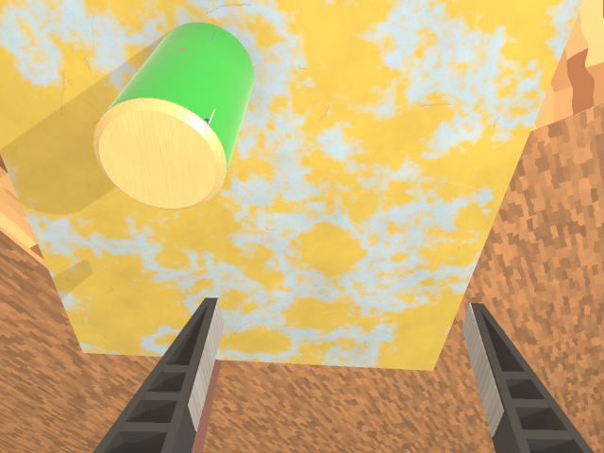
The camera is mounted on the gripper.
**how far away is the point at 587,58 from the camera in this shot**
316 mm.

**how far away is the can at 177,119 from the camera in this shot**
226 mm.

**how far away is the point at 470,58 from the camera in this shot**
320 mm.

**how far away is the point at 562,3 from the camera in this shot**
293 mm.

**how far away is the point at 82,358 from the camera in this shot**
1930 mm.

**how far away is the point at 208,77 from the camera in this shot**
259 mm.

